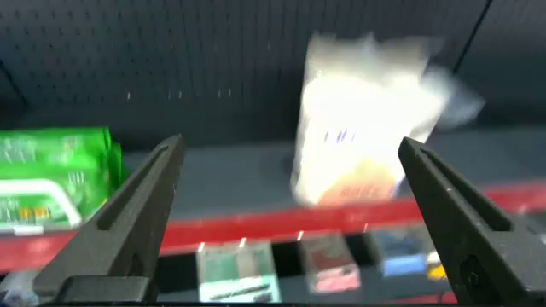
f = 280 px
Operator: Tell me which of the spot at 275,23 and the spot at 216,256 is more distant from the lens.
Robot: the spot at 216,256
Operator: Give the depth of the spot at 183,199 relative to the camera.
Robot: 37 cm
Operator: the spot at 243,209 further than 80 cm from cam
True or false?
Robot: false
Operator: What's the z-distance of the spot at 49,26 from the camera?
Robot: 45 cm
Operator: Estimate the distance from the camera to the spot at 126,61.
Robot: 50 cm
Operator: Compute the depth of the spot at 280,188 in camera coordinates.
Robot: 40 cm
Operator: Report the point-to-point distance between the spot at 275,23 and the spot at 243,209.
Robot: 35 cm
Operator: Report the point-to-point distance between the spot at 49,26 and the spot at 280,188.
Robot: 45 cm
